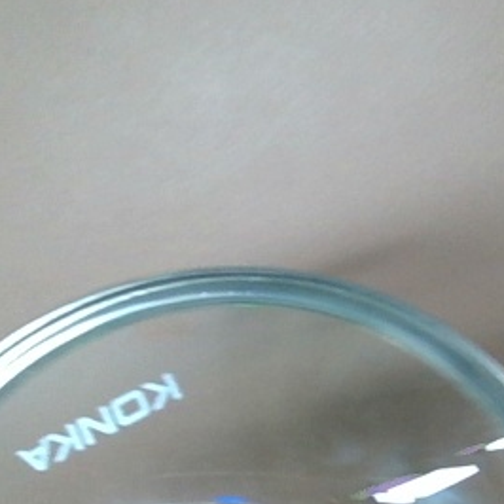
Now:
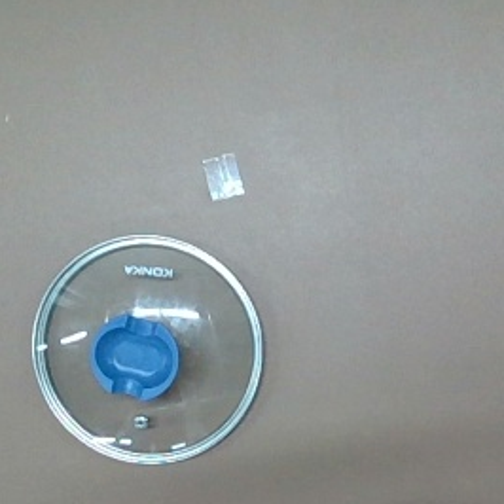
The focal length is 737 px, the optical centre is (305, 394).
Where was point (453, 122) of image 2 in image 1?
[198, 112]
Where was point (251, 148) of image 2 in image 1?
out of view
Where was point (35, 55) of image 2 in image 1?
out of view
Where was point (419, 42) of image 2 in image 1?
out of view
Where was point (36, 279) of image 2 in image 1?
out of view
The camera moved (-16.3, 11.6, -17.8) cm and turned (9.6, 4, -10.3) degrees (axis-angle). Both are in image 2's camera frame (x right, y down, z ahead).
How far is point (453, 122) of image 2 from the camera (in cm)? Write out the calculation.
Same point in image 1: (198, 112)
Lens distortion: small
Without the rotation = (198, 112) rotated by (-9.6, -4, 10.3) degrees = (191, 225)
Shift in x = 191 - 453 = -262 px
Pixels from centre = 191 - 305 = -114 px
Depth = (focal length * move right - pixels from centre * move ahead) / shift = (737 * (-16.3) - (-114) * (-17.8)) / (-262) = (-12013.1 - 2029.2) / (-262) = -14042.3 / (-262) = 53.6 cm
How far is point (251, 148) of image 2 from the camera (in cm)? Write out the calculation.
Same point in image 1: out of view, so can't triangulate
Depth: about 53.5 cm
